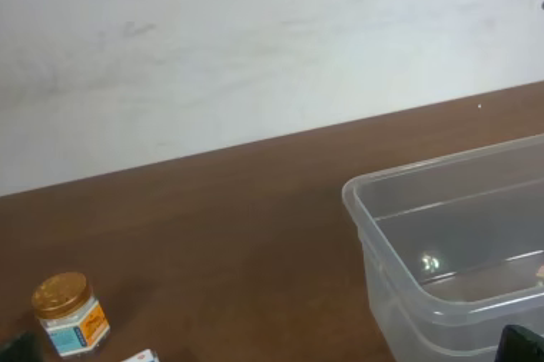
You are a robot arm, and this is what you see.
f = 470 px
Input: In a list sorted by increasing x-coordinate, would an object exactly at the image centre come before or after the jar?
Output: After.
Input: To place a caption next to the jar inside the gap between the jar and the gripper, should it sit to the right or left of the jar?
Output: Right.
